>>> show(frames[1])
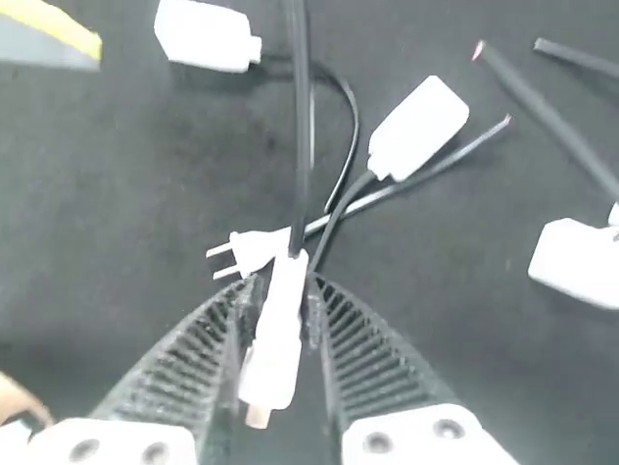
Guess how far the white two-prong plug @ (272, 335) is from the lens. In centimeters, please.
Approximately 12.0cm.

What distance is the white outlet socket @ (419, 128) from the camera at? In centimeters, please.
The depth is 23.9cm.

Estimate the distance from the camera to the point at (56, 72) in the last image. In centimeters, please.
Maybe 25.9cm.

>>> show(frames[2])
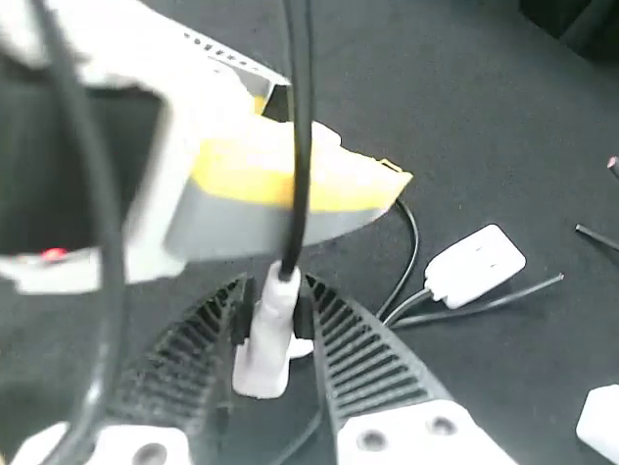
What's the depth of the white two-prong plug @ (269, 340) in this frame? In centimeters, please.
11.9cm.

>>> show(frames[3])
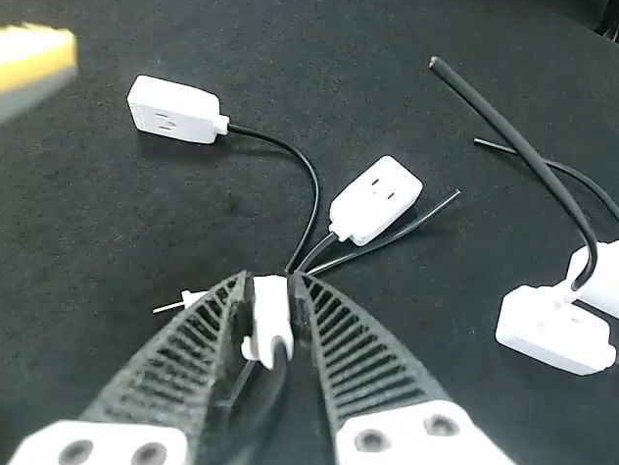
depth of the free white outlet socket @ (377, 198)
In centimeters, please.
About 24.5cm.

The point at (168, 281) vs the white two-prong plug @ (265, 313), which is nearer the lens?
The white two-prong plug @ (265, 313), it seems.

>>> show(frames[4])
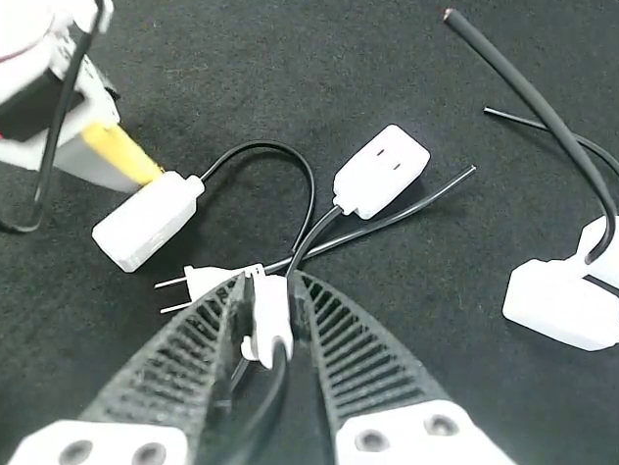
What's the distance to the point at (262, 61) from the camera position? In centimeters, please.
The point at (262, 61) sits about 28.1cm away.

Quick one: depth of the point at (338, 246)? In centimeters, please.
I'd estimate 23.7cm.

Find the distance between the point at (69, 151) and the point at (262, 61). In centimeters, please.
The distance is about 15.1cm.

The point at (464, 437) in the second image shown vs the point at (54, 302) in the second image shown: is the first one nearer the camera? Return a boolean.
true

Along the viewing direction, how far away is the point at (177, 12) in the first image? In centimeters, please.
Looks like 23.6cm.

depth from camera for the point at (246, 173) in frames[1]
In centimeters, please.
25.4cm, roughly.

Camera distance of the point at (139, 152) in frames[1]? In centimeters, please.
Its depth is about 25.4cm.

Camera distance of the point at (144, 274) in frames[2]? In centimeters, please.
7.4cm.

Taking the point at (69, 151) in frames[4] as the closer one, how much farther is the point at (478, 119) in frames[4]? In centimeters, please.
by 11.3cm

